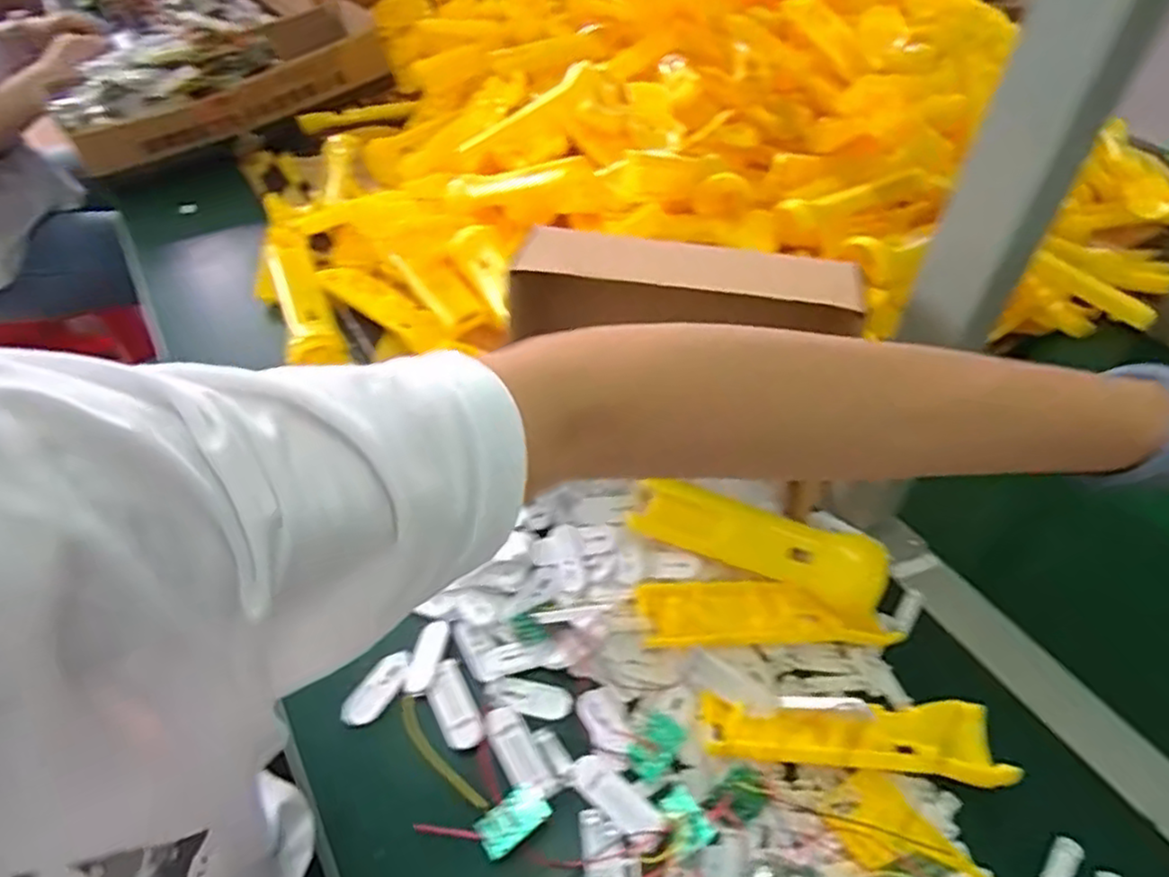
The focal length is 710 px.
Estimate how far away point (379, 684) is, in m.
0.447
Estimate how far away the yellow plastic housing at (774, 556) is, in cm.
46.9
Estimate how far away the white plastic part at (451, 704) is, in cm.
43.9
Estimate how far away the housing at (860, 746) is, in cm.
40.8
